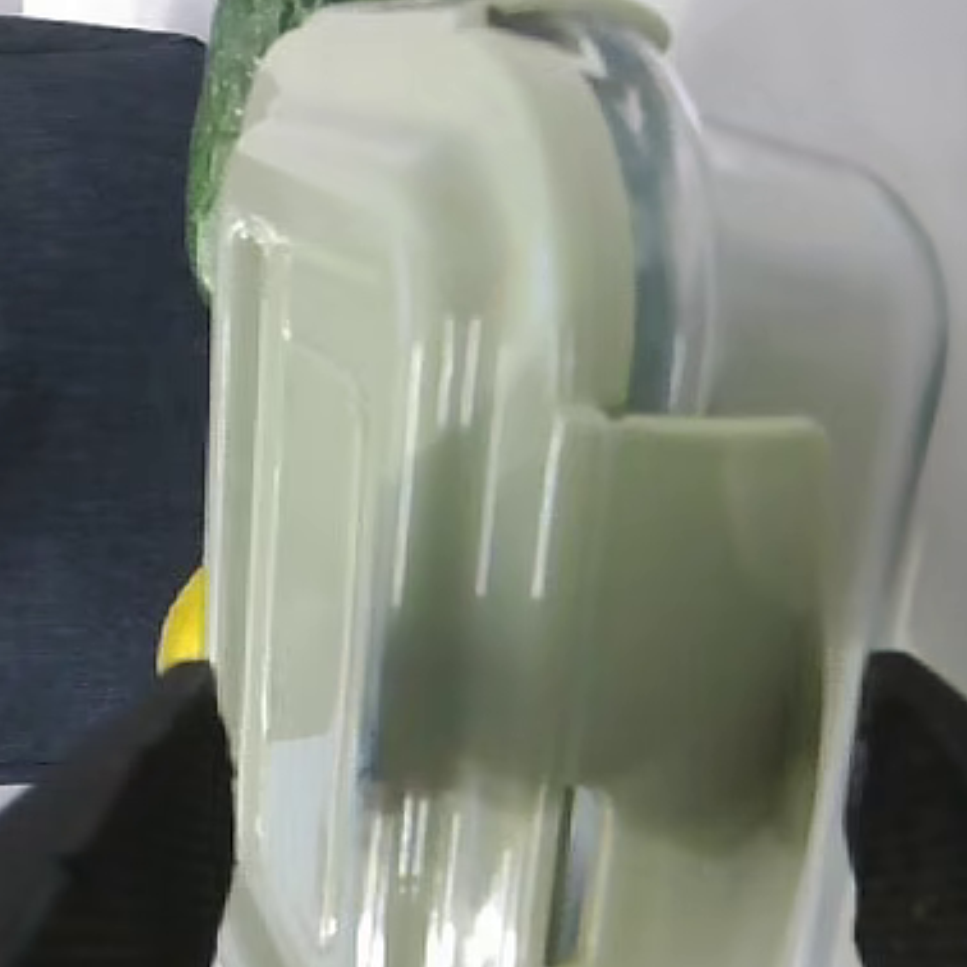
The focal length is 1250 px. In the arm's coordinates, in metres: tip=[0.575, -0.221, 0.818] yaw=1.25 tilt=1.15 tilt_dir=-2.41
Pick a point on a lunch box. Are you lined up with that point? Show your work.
Lunch box: pixel (489, 630)
Spot straight below the gripper: (531, 740)
Gap right in the image: about 0.009 m, after correcting for the viewing angle (in raw pixels, the point is left of the landing spot)
Gap up in the image: about 0.011 m
Image right, in the arm's axes = (cos(yaw), sin(yaw)) = (cos(1.25), sin(1.25)) = (0.315, 0.949)
Image up, in the arm's axes = (-sin(yaw), cos(yaw)) = (-0.949, 0.315)
Move = gap right * image right + gap up * image up = 0.009 * (0.315, 0.949) + 0.011 * (-0.949, 0.315) = (-0.008, 0.012) m
Goal = tip + move = (0.575, -0.221) + (-0.008, 0.012) = (0.567, -0.209) m
Distance to move = sqrt((-0.008)^2 + 0.012^2) = 0.014 m
Lined up (within 0.02 m)? 0.014 < 0.02, so yes
